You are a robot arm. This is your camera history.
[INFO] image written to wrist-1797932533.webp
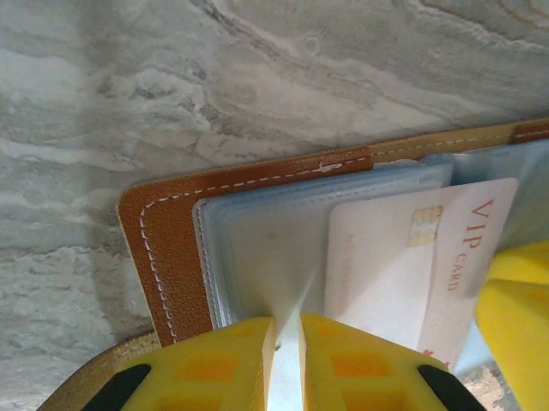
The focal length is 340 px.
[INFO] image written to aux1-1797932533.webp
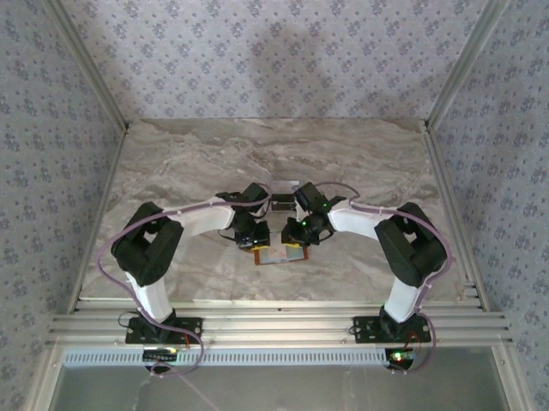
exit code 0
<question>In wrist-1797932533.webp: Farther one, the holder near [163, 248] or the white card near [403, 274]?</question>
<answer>The white card is the more distant one.</answer>
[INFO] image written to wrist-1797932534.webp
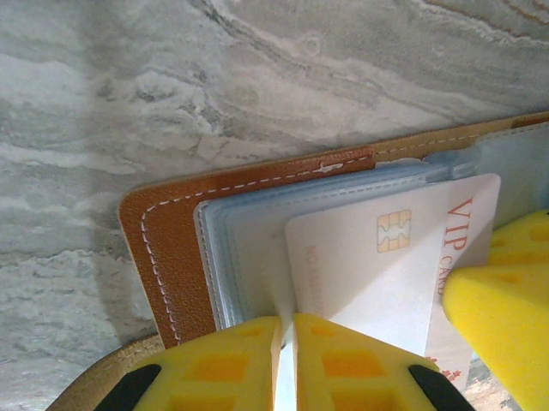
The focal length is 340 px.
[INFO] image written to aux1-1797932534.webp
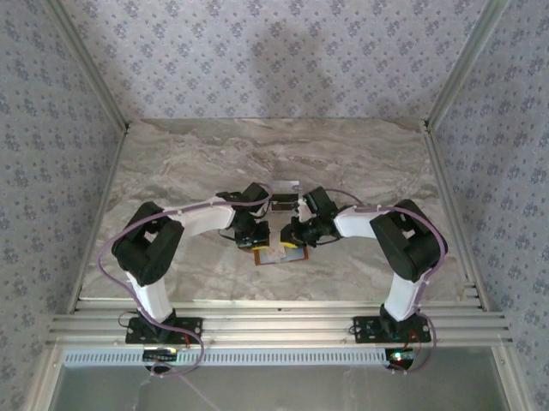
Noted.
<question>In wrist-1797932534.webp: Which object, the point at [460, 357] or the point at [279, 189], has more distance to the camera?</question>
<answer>I'd go with the point at [460, 357].</answer>
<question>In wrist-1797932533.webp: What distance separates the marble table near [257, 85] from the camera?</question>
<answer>7 cm or so.</answer>
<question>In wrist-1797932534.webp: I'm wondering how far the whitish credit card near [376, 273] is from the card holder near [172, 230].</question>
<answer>Roughly 5 cm in a straight line.</answer>
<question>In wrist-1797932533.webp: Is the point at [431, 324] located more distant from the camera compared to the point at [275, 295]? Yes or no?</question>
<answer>yes</answer>
